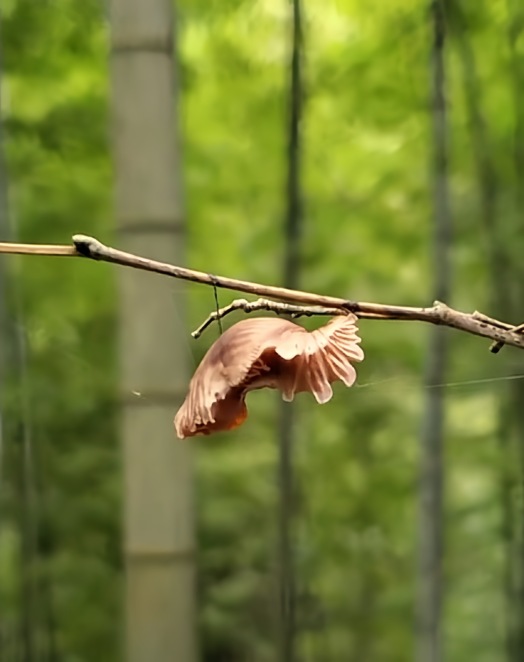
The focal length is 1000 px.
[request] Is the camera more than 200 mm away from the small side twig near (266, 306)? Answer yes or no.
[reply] No.
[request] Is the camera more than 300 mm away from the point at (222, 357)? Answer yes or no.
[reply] No.
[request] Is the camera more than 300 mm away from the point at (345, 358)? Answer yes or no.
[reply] No.
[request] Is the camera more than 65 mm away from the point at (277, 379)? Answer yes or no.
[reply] Yes.
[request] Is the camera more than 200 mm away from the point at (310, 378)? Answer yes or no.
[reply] No.
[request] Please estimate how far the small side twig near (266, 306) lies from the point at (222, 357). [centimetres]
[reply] I get 0.9 cm.
